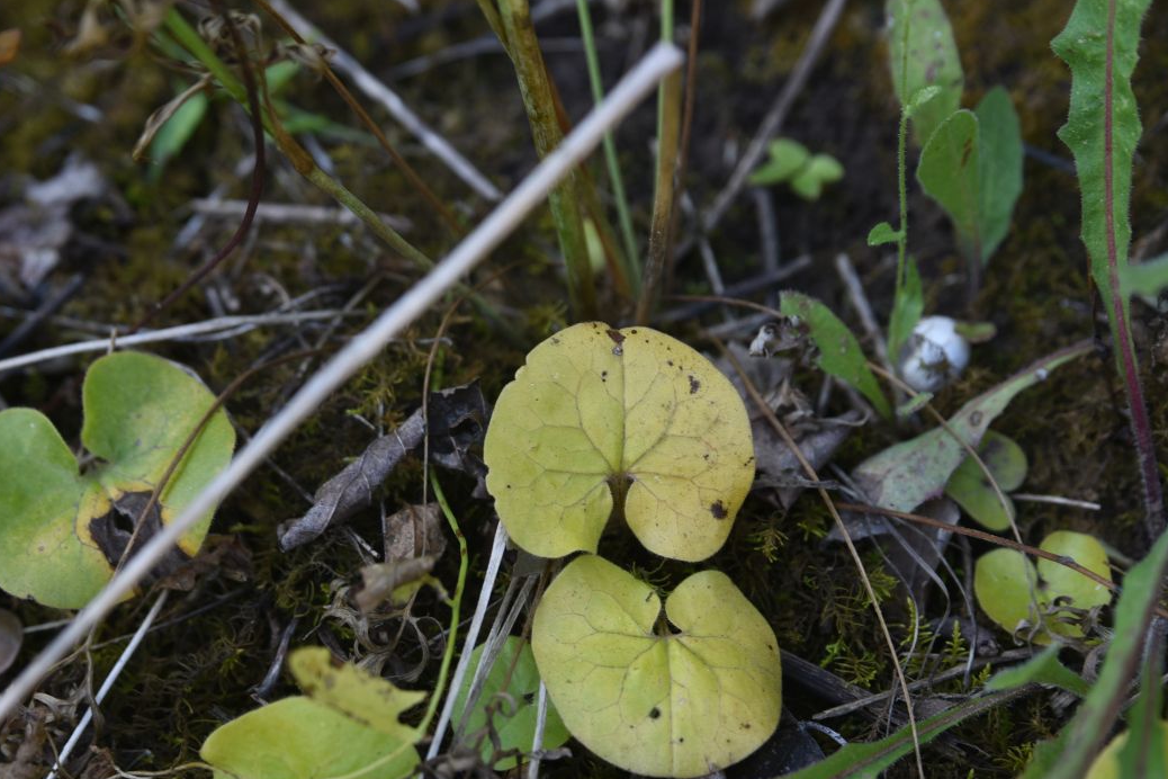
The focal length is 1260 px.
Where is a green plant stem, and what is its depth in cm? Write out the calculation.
Position in the image: (454, 603)
Endpoints: (424, 730), (437, 478)
Apparent size = √((437 − 424)² + (730 − 478)²) = 252 px
True size ≈ 3.2 cm
Depth = focal length × true size / apparent size = 1260 × 3.2 / 252 = 16.0 cm
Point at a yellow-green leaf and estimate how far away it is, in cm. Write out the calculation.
Position in the image: (619, 444)
Endpoints: (487, 435), (751, 455)
Apparent size = √((751 − 487)² + (455 − 435)²) = 265 px
True size ≈ 3.5 cm
Depth = focal length × true size / apparent size = 1260 × 3.5 / 265 = 16.6 cm
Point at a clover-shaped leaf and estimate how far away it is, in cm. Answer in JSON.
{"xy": [97, 499], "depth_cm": 18.0}
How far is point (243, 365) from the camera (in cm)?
20.5
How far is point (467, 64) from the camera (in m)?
0.245
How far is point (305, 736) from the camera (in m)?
0.156
